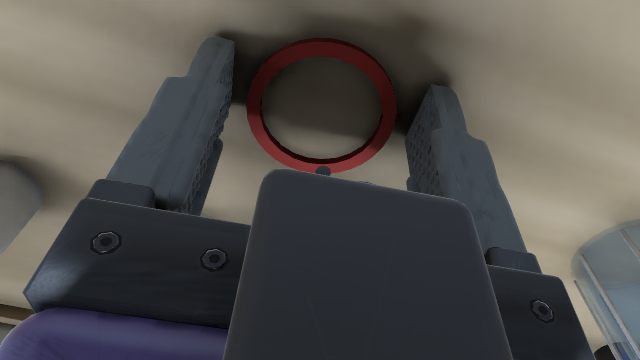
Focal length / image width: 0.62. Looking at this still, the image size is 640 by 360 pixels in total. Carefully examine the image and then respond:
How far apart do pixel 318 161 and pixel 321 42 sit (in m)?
0.053

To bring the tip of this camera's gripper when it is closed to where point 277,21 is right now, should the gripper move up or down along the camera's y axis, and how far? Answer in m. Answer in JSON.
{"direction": "up", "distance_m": 0.022}

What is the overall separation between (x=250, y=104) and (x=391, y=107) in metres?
0.055

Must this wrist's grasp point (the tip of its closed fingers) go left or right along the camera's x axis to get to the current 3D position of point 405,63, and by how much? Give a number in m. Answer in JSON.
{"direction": "right", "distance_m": 0.029}

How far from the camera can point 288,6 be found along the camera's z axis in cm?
13.7

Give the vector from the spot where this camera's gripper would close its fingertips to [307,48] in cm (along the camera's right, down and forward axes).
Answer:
(-0.7, -1.3, -1.3)

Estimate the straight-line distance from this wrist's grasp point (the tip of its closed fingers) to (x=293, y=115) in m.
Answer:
0.018

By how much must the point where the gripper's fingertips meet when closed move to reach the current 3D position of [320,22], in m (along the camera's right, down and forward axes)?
(-0.003, -0.022, -0.015)

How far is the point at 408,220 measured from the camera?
54 mm

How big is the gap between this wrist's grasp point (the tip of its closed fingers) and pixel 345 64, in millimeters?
13

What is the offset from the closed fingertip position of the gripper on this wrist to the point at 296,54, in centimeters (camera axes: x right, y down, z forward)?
(-1.1, -1.2, -1.1)

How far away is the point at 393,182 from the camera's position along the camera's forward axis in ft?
0.607

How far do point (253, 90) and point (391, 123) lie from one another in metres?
0.055

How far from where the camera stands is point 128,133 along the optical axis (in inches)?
6.79

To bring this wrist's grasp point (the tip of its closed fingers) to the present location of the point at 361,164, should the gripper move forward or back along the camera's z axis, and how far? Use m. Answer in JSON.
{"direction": "forward", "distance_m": 0.024}

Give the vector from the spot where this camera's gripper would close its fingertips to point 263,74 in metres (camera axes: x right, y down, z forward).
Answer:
(-0.024, -0.006, -0.006)

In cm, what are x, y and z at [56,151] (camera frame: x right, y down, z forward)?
(-11.7, -1.3, 18.0)

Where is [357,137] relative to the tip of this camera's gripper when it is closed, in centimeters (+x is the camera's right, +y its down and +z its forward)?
(1.3, 1.5, 1.5)

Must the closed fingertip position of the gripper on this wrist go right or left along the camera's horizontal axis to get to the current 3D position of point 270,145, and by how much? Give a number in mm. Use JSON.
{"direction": "left", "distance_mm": 23}

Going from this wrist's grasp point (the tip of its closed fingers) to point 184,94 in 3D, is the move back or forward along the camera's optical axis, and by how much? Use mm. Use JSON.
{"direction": "back", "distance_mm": 42}
